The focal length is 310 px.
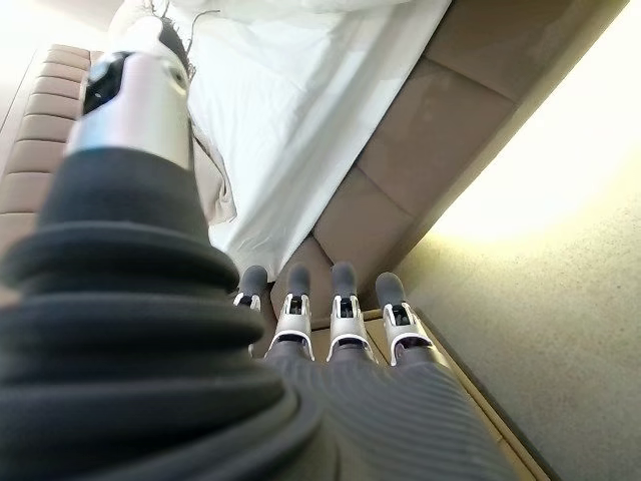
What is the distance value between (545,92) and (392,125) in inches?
8.39

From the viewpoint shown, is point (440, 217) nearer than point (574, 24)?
No

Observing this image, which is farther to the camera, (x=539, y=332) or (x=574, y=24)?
(x=539, y=332)

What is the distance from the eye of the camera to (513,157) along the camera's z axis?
0.61 m

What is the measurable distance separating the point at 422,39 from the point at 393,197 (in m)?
0.26

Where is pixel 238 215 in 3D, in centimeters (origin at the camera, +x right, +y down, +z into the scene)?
(-12.7, -0.8, 67.9)

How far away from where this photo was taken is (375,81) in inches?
21.67

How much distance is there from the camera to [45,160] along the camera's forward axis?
104.9 centimetres

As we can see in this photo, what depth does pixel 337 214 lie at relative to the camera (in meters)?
0.66

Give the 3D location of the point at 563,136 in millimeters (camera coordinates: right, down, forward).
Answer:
(455, -141, 556)

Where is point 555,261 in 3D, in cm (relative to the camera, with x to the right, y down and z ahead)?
(43.6, 7.1, 54.8)

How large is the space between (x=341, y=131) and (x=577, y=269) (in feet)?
1.49

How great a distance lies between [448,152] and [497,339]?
365 mm

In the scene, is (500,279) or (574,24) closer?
(574,24)

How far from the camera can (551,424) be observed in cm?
52.9

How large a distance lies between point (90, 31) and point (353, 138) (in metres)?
2.38

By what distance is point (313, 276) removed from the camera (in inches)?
28.23

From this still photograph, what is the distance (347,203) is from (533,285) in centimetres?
35.5

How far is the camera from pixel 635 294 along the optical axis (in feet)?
1.55

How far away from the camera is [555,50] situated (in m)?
0.41

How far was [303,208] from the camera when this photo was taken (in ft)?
2.33
